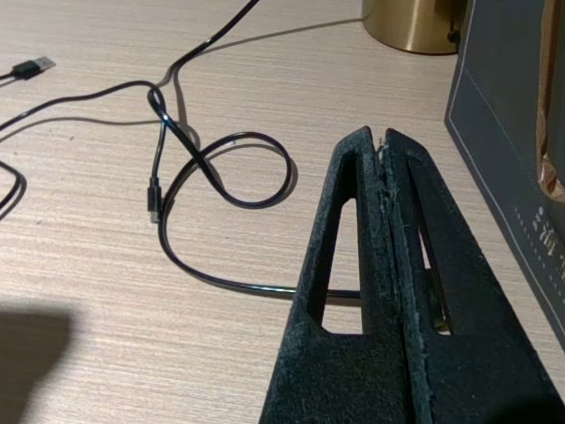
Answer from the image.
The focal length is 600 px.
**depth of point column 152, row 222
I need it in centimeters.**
38.5 cm

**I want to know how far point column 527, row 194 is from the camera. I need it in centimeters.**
33.3 cm

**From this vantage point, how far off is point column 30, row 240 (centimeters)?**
38.0 cm

